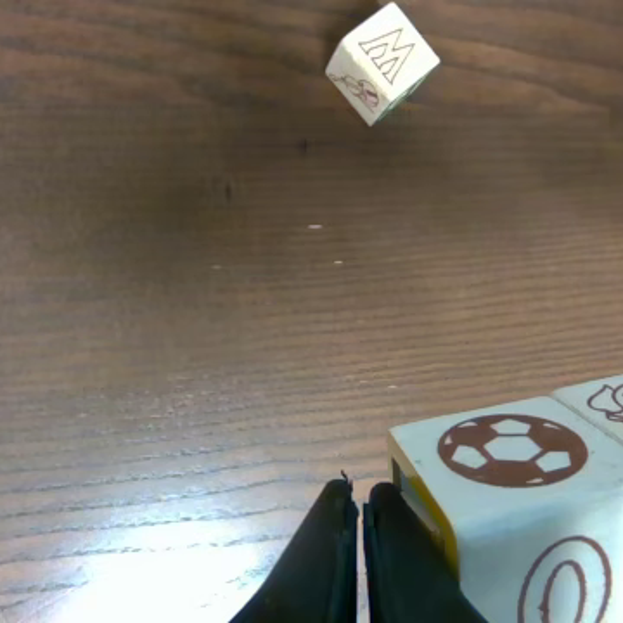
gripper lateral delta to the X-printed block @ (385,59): 0.3 inches to the right.
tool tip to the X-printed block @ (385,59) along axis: 6.6 inches.
